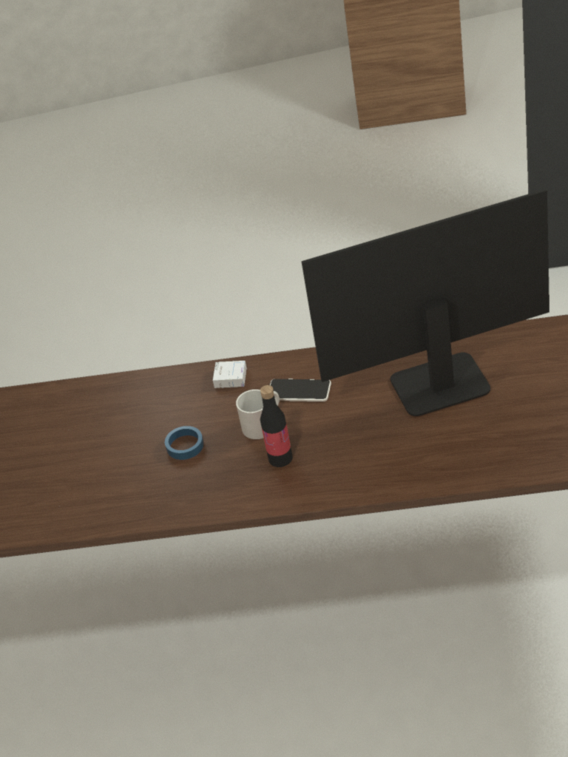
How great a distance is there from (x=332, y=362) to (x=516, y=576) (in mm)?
900

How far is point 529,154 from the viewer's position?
4536 mm

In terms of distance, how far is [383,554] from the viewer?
13.194 ft

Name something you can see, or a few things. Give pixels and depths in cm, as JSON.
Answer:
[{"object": "phone", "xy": [301, 389], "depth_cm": 365.0}]

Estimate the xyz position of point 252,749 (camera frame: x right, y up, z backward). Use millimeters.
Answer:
(-79, -939, -3609)

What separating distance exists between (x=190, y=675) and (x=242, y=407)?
2.536ft

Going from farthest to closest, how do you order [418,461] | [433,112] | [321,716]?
1. [433,112]
2. [321,716]
3. [418,461]

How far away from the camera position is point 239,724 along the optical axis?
3.672 metres

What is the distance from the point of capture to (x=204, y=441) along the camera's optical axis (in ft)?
11.717

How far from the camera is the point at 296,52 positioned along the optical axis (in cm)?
612.4

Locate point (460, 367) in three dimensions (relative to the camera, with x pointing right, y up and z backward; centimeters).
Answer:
(44.8, 2.9, -362.7)

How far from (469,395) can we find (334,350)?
37.7 cm

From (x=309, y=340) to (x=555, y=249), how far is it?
2.892 ft

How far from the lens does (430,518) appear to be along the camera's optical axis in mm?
4096

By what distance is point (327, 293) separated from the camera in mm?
3306

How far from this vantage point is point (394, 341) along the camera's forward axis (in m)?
3.459

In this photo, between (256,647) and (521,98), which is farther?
(521,98)

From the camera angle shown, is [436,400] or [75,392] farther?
[75,392]
